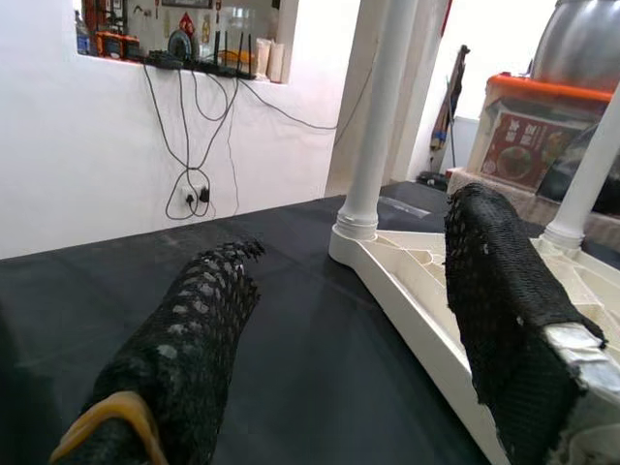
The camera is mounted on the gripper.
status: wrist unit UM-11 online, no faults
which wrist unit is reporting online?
The unit reporting online is UM-11.
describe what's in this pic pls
Two black mesh-covered gripper fingers face a white plastic frame with upright posts on a dark surface, with a white wall, dangling cables and a storage bin behind.
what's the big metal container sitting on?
It's on top of the plastic bin with the orange lid.
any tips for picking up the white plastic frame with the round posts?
Grip it by one of the upright posts and lift slowly, since the flat base could catch or tip.
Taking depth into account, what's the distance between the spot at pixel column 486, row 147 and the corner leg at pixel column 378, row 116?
89.6 cm
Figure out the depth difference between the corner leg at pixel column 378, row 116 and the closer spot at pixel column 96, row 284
5.6 cm
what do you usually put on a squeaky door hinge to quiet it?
A bit of lubricating oil
